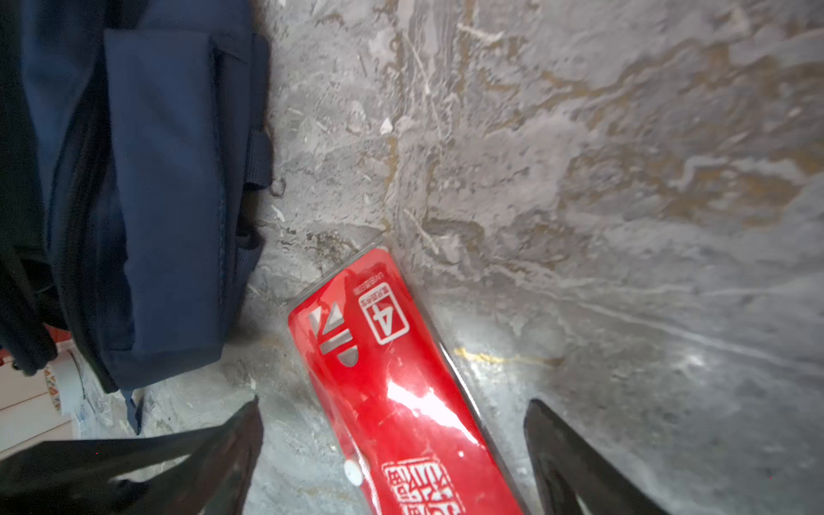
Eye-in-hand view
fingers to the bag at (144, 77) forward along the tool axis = 69 mm
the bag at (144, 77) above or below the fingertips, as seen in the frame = above
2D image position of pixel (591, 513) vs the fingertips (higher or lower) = lower
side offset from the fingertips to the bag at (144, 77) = left by 95 mm
